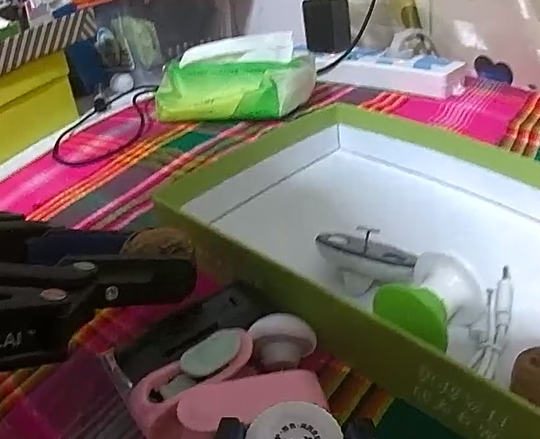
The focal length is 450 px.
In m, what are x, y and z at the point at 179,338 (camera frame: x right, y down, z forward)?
(-0.034, 0.043, 0.160)

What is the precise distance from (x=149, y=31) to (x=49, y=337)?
53.6 cm

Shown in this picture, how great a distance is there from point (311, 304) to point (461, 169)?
145mm

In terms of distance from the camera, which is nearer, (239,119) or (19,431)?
(19,431)

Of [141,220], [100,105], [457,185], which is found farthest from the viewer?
[100,105]

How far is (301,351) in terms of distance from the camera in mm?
157

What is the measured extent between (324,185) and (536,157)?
170mm

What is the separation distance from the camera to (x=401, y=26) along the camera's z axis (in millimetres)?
494

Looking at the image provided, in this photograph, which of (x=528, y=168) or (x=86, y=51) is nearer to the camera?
(x=528, y=168)

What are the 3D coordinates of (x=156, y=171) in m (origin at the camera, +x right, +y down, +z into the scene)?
(-0.085, -0.038, 0.334)

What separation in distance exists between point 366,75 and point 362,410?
375 mm

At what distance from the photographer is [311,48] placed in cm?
49.6

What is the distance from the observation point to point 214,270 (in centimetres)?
20.7

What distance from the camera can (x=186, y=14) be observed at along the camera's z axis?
57.8 cm

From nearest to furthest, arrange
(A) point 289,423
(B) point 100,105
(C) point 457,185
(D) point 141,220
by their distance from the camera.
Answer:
(A) point 289,423
(C) point 457,185
(D) point 141,220
(B) point 100,105

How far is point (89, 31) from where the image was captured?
0.489 m

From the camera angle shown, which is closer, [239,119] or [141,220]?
[141,220]

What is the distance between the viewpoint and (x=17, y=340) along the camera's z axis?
0.324 ft

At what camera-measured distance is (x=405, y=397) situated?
0.468 ft

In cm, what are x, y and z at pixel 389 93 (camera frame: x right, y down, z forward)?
(11.4, -12.8, 42.4)

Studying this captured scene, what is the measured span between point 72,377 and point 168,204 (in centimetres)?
9.2

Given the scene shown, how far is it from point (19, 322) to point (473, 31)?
1.672 feet

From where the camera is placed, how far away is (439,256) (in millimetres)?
162
